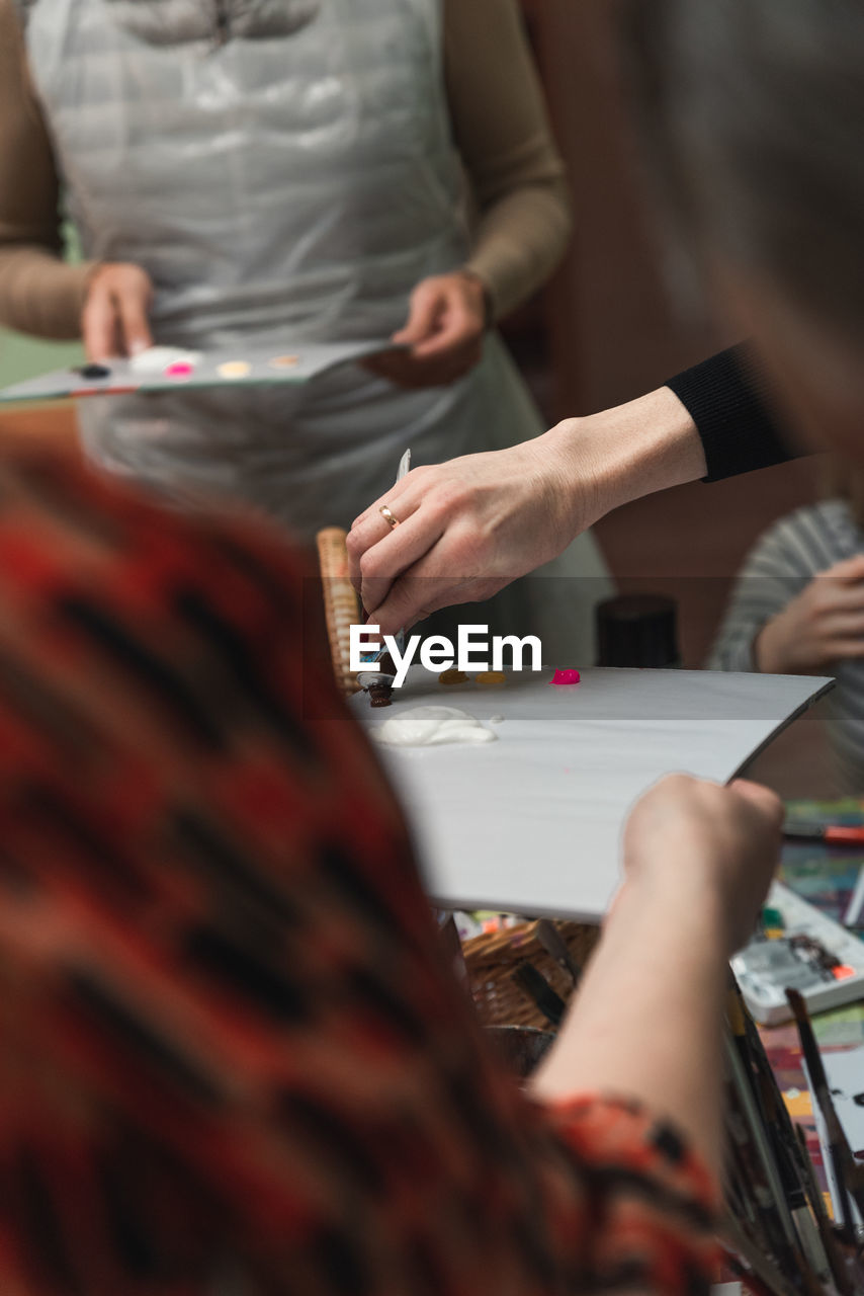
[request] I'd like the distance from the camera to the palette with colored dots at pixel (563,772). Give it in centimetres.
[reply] 99.3 cm
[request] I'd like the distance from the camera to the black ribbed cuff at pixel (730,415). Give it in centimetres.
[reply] 112.7 cm
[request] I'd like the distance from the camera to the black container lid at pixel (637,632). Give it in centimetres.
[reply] 133.6 cm
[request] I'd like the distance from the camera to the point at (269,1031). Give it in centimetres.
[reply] 63.7 cm
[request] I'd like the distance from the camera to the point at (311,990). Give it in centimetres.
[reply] 64.2 cm
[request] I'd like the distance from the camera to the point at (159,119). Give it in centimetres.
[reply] 179.6 cm
